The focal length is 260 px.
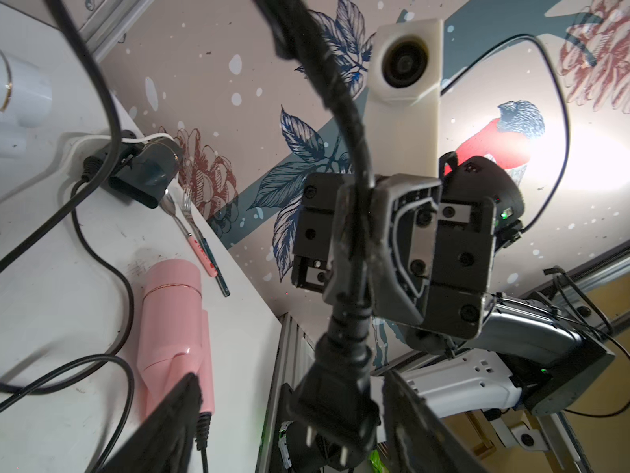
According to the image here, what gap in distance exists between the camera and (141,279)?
0.330 metres

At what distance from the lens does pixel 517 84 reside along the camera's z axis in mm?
523

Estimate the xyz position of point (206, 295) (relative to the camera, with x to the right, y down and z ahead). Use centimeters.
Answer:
(-18.5, 9.3, 43.5)

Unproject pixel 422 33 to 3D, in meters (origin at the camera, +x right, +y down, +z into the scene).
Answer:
(0.052, -0.094, 0.135)

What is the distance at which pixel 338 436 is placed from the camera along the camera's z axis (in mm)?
80

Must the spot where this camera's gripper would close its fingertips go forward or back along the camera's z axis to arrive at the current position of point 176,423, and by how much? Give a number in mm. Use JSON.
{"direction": "back", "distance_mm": 25}

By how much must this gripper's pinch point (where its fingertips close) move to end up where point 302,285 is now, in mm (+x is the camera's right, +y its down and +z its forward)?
(1, -19, 74)

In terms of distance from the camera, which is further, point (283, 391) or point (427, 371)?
point (283, 391)

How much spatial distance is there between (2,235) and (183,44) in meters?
0.488

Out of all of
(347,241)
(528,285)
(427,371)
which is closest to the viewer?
(347,241)

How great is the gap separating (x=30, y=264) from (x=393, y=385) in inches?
12.70

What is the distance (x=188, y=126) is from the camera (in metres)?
0.567

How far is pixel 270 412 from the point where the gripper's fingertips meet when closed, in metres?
0.407

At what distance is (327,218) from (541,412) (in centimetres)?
41.4

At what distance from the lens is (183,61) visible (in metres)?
0.532

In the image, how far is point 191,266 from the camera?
12.97 inches

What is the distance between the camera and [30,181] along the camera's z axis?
259 millimetres

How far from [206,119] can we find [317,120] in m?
0.246

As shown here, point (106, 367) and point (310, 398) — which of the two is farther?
point (106, 367)

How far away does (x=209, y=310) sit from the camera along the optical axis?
0.422 m

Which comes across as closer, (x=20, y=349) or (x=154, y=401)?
(x=20, y=349)

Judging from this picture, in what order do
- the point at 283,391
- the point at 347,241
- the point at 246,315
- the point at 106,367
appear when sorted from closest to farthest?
the point at 347,241 → the point at 106,367 → the point at 283,391 → the point at 246,315

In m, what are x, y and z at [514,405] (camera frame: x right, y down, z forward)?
(0.253, 0.204, 0.374)

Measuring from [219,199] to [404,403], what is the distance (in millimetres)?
606

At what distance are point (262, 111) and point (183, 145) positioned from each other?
20.0 centimetres

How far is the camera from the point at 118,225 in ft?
1.116

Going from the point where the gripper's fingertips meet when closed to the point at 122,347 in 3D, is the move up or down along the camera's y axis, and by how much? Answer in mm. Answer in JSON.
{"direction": "down", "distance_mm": 62}
